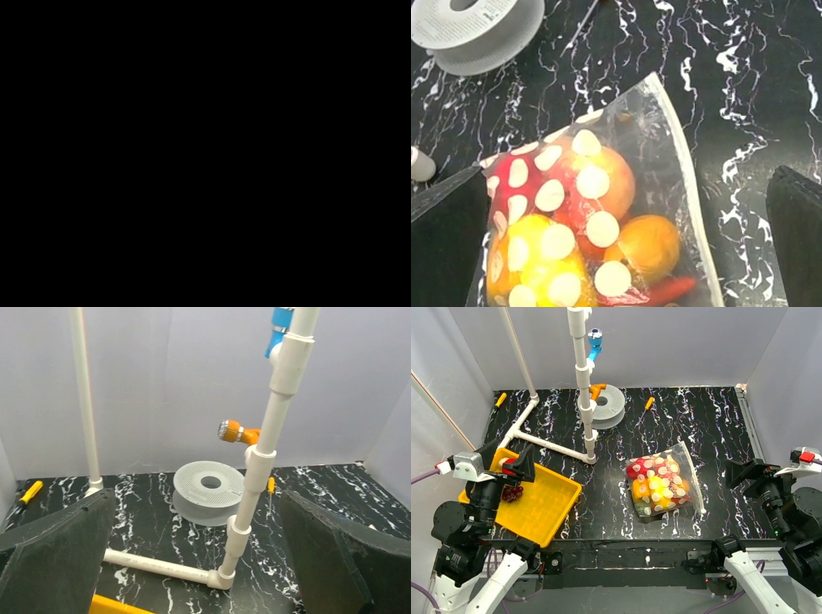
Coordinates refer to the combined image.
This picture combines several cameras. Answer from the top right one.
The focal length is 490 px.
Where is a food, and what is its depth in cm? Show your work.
Position in the image: (650, 243)
Endpoints: (632, 219), (670, 270)
Size in the image = √((670 − 632)² + (270 − 219)²) = 64 px
True size ≈ 5.4 cm
Distance from the camera = focal length × true size / size in the image = 490 × 5.4 / 64 = 41.3 cm
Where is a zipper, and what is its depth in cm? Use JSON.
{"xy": [697, 221], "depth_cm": 43.1}
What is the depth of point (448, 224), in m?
0.114
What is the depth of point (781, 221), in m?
0.135
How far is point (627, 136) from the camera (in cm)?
47.4
